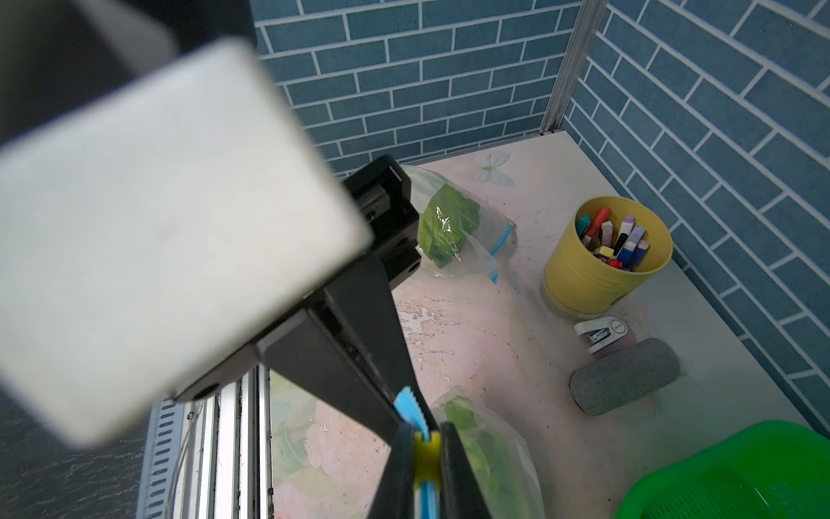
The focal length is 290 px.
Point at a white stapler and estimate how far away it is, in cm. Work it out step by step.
Location: (603, 330)
Opposite edges: (586, 338), (619, 319)
Span in the image = sqrt((619 - 586)**2 + (338 - 319)**2) = 38 px
Physical span ~ 5.6 cm
Depth = focal length * physical span / span in the image = 290 * 5.6 / 38 = 42.7 cm
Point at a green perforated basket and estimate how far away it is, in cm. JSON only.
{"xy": [762, 474], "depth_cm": 34.6}
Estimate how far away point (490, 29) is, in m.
0.547
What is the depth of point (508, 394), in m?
0.420
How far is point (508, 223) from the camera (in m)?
0.542
